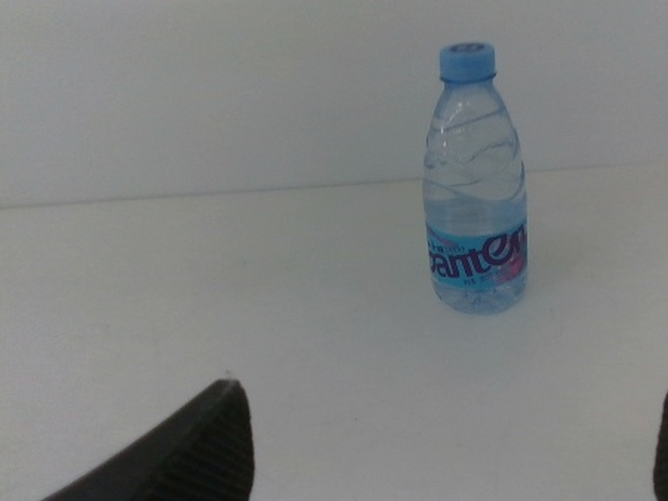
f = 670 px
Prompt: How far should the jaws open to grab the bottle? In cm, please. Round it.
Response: Around 6 centimetres across.

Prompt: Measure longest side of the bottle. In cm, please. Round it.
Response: It's 17 centimetres long.

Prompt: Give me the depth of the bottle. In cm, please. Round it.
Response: 39 centimetres.

